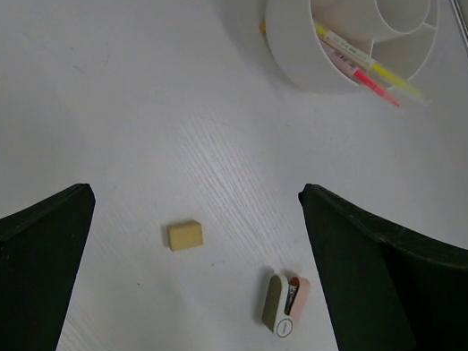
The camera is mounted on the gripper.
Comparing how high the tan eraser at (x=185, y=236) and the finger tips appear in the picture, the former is lower.
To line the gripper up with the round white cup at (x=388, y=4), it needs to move 17 centimeters right.
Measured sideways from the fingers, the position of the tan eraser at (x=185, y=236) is 2 centimeters left.
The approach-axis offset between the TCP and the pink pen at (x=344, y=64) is 17 centimeters.
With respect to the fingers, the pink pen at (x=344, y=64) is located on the right.
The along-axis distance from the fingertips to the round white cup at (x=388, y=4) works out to 22 centimeters.
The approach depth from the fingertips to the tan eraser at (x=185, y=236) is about 7 centimeters.
